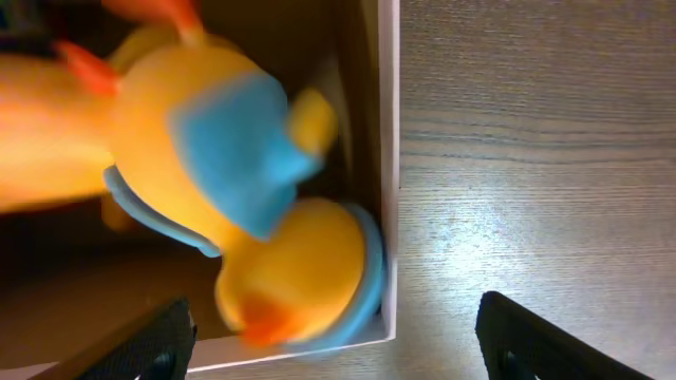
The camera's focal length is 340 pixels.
Operator: Would the jaws have to travel up or down in the wrist-cam image to be aimed directly at the container near (390, 158)?
Robot: up
Operator: how far away is the container near (390, 158) from the camera in this shot
A rough figure will do.
Robot: 10 cm
